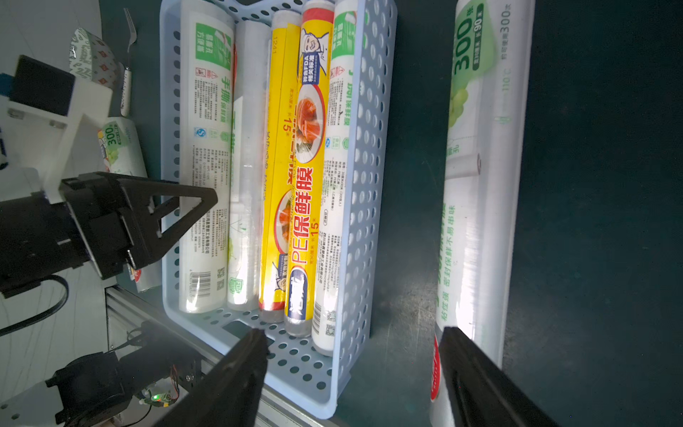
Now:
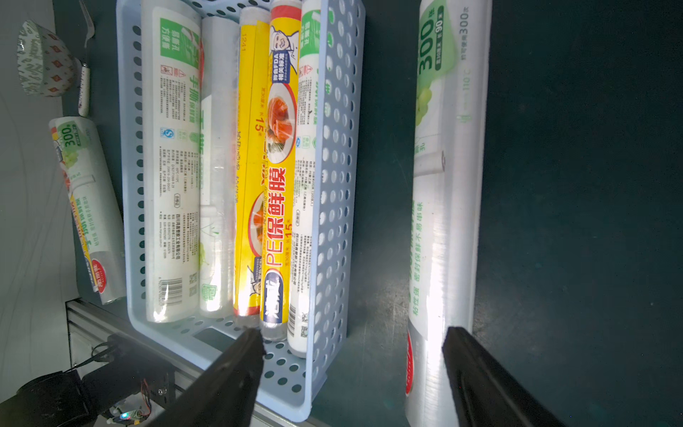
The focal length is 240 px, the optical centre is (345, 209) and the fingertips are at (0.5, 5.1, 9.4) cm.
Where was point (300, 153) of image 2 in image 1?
[330, 154]
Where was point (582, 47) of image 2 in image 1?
[635, 43]
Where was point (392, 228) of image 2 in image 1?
[419, 230]
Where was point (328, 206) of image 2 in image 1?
[357, 206]
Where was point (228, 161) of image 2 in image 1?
[256, 160]
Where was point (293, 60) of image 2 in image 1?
[323, 61]
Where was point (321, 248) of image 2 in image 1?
[350, 248]
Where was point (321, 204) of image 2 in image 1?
[352, 205]
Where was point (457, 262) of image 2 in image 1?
[490, 269]
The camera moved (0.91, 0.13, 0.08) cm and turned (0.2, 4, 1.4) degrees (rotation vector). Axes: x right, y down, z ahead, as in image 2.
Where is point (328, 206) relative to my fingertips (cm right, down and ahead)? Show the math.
Match in image 1: (357, 206)
Lens distortion: small
Corrected for the turn = (357, 206) rotated by (-0.2, -4, -1.4) degrees = (340, 207)
Disparity in x = 340 - 328 = 12 px
Pixels from centre = 340 - 345 = -5 px
Depth = (focal length * move right - pixels from centre * move ahead) / disparity = (240 * 0.91 - (-5) * 0.08) / 12 = (218.4 - (-0.4)) / 12 = 218.8 / 12 = 18.2 cm
Right of the camera = (x - centre x) * depth / focal length = (328 - 345) * 18.2 / 240 = -1.3 cm
Down from the camera = (y - centre y) * depth / focal length = (206 - 209) * 18.2 / 240 = -0.2 cm
From the fingertips = (right, down, depth) - fingertips = (-1.3, -0.2, 18.2) - (0.5, 5.1, 9.4) = (-1.8, -5.3, 8.8) cm
Between the fingers? no
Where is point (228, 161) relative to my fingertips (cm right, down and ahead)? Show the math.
Match in image 1: (256, 160)
Lens distortion: small
Corrected for the turn = (256, 160) rotated by (-0.2, -4, -1.4) degrees = (235, 162)
Disparity in x = 235 - 228 = 7 px, too small to triangulate
Depth ≈ 25.7 cm
Right of the camera ≈ -12.6 cm
Down from the camera ≈ -4.8 cm
From the fingertips = (right, down, depth) - fingertips = (-12.6, -4.8, 25.7) - (0.5, 5.1, 9.4) = (-13.1, -9.9, 16.3) cm
Between the fingers? no
